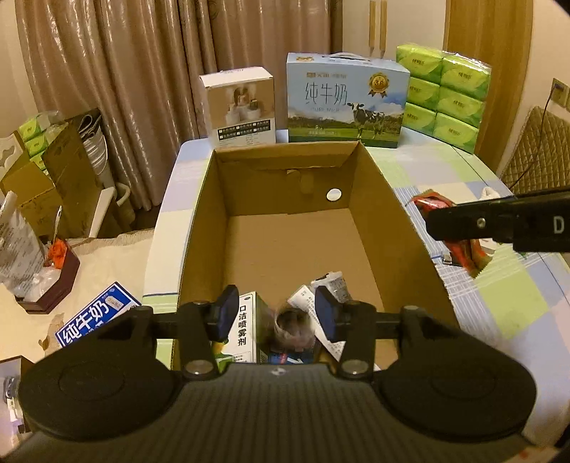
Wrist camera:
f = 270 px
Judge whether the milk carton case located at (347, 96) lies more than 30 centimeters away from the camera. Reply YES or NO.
YES

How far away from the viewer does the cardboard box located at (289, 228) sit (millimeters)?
421

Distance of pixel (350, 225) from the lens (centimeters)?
42.0

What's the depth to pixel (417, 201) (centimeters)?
14.9

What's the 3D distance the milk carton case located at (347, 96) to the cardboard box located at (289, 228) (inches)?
13.1

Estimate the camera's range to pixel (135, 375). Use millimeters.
51

